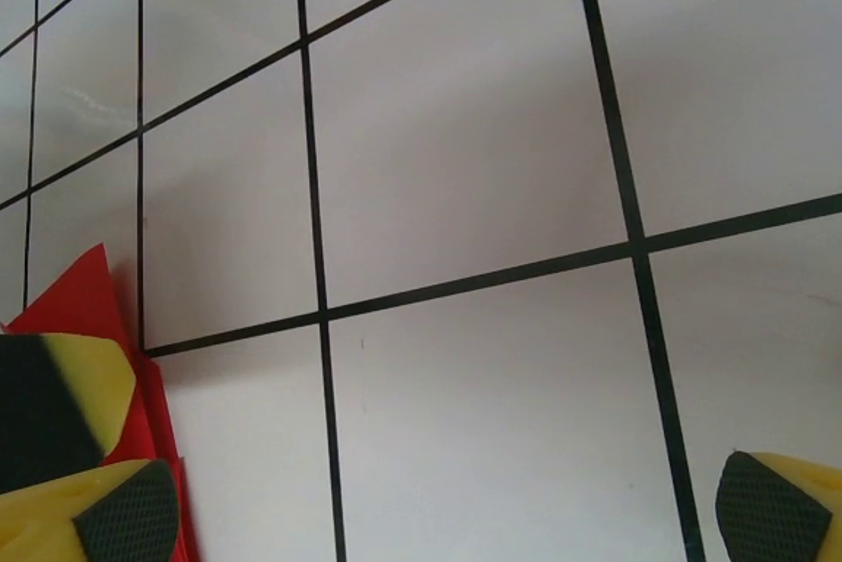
> How far is the red paper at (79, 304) from the end effector fingertips?
~22.4 centimetres.
